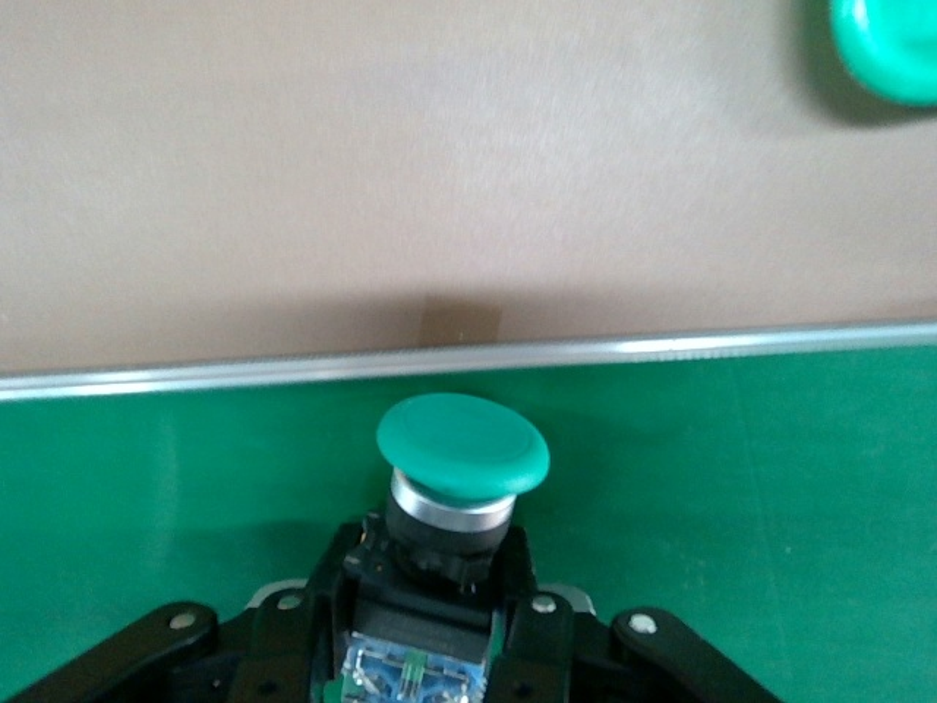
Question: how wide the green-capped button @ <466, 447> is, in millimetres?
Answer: About 40 mm.

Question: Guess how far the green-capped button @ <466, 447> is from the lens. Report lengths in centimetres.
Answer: Approximately 13.3 cm.

